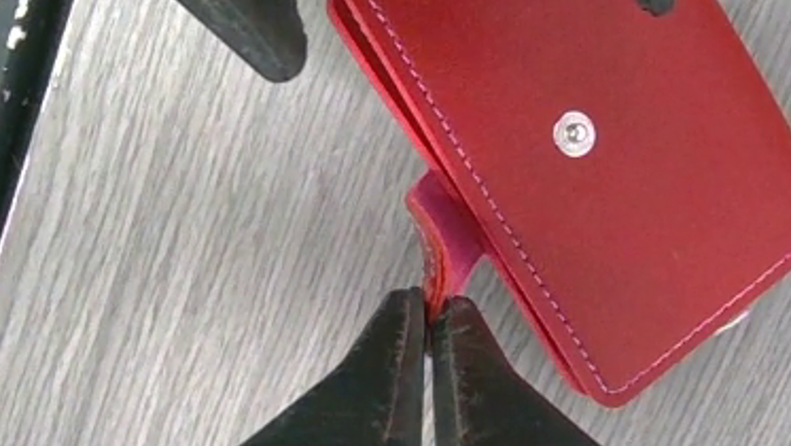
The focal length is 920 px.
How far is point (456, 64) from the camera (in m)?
0.174
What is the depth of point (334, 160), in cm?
22.0
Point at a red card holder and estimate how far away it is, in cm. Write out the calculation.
Location: (620, 177)
Endpoints: (414, 218), (737, 34)
Apparent size = √((737 - 414)² + (218 - 34)²) = 372 px
Actual size ≈ 7.7 cm
Depth = focal length × actual size / apparent size = 920 × 7.7 / 372 = 19.0 cm
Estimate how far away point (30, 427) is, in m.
0.235
